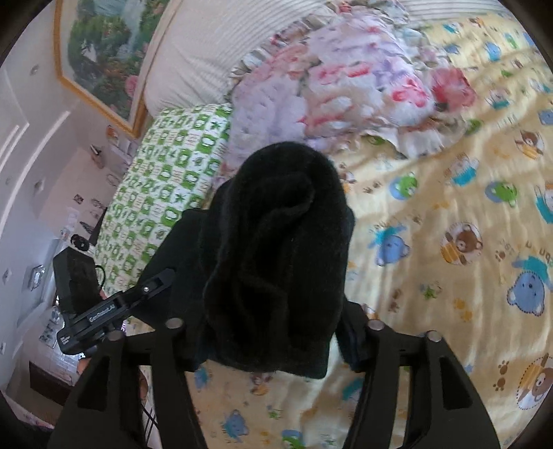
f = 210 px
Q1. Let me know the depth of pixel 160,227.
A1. Depth: 40.8 centimeters.

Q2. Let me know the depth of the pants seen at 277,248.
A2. Depth: 8.2 centimeters.

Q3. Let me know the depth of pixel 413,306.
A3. Depth: 10.5 centimeters.

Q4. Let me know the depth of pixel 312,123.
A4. Depth: 23.0 centimeters.

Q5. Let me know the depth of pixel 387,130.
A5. Depth: 17.3 centimeters.

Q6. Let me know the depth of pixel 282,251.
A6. Depth: 8.1 centimeters.

